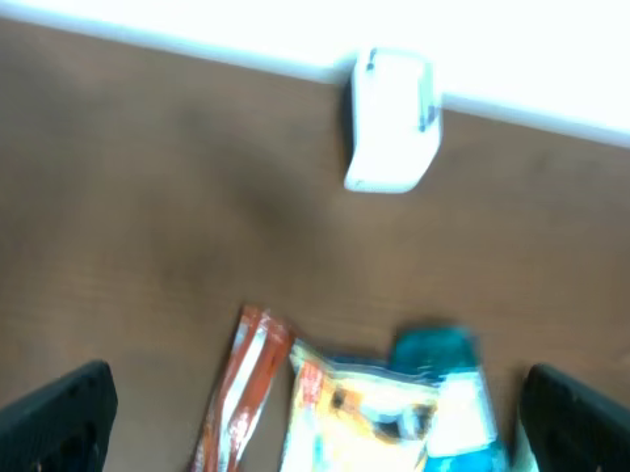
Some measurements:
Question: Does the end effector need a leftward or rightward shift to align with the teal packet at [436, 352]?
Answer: right

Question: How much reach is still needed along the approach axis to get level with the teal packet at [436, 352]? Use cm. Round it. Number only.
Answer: 22

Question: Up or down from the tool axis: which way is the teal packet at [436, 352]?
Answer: down

